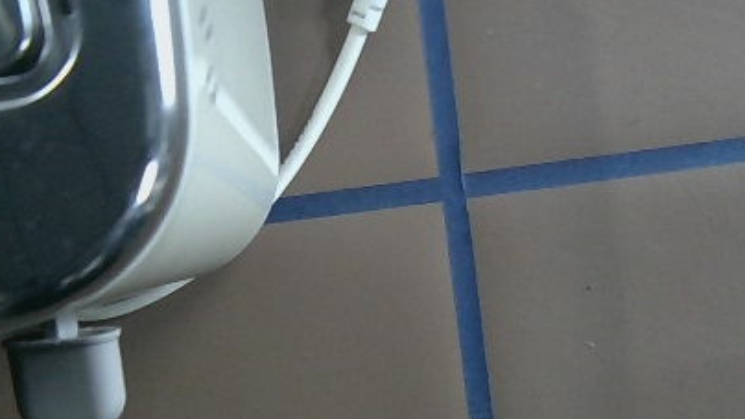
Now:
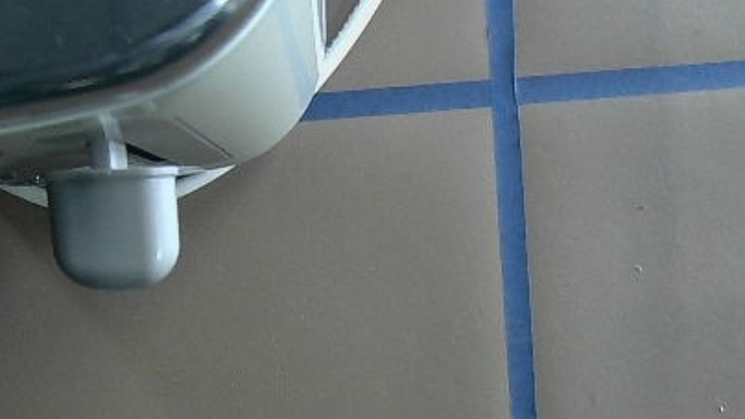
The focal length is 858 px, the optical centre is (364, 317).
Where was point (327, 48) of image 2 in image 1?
[281, 164]
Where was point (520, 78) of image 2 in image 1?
[467, 174]
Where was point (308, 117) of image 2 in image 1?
[272, 220]
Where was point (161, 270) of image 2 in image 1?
[110, 417]
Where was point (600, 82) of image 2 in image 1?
[543, 173]
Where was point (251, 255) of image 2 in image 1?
[228, 349]
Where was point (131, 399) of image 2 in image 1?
out of view
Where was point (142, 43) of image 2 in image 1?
[52, 279]
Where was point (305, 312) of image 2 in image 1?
[280, 399]
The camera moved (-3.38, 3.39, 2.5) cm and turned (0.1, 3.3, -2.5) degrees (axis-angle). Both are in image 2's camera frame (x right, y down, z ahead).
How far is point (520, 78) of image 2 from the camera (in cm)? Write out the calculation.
Same point in image 1: (467, 174)
Lens distortion: small
With the camera's turn undone = (467, 174) rotated by (-0.1, -3.3, 2.5) degrees = (423, 180)
Shift in y = 180 - 78 = 102 px
Pixels from centre = 180 - 317 = -137 px
Depth = (focal length * move down - pixels from centre * move ahead) / shift = (858 * 3.39 - (-137) * 2.5) / 102 = (2908.62 - (-342.5)) / 102 = 3251.12 / 102 = 31.9 cm
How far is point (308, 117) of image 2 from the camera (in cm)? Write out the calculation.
Same point in image 1: (272, 220)
Lens distortion: small
With the camera's turn undone = (272, 220) rotated by (-0.1, -3.3, 2.5) degrees = (226, 216)
Shift in y = 216 - 117 = 99 px
Pixels from centre = 216 - 317 = -101 px
Depth = (focal length * move down - pixels from centre * move ahead) / shift = (858 * 3.39 - (-101) * 2.5) / 99 = (2908.62 - (-252.5)) / 99 = 3161.12 / 99 = 31.9 cm
